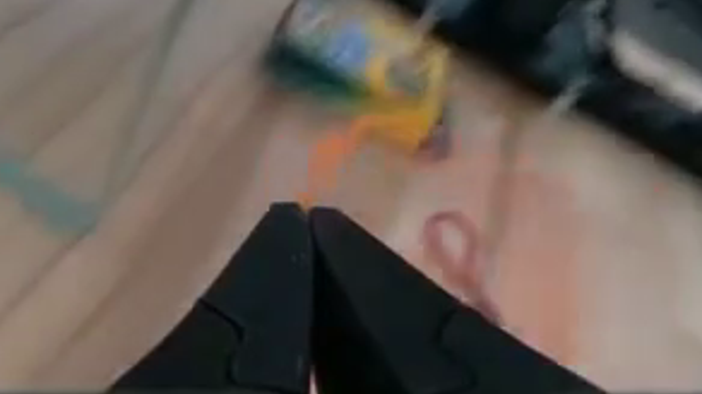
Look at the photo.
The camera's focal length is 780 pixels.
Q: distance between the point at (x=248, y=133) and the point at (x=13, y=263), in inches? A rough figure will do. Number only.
6
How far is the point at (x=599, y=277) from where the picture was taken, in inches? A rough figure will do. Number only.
17
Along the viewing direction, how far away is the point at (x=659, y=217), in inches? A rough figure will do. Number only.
20
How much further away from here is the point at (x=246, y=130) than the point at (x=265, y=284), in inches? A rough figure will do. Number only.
12
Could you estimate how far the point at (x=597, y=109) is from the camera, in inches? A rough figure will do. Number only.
22
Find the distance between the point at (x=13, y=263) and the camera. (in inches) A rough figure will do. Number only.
11
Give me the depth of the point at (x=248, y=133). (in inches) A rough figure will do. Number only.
15
